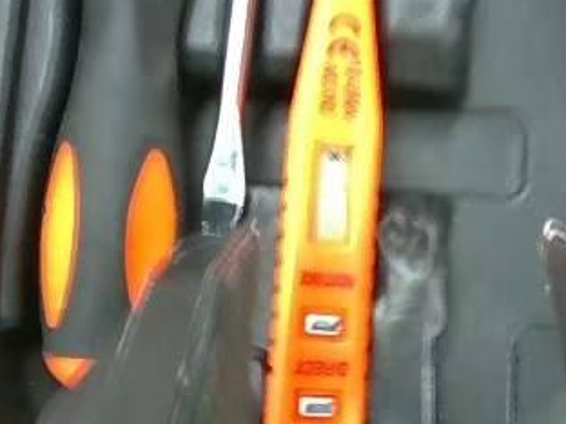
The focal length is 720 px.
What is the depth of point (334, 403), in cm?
13.9
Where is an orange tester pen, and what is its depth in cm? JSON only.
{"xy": [327, 249], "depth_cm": 13.9}
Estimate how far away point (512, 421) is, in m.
0.149
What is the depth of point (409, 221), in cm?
15.3
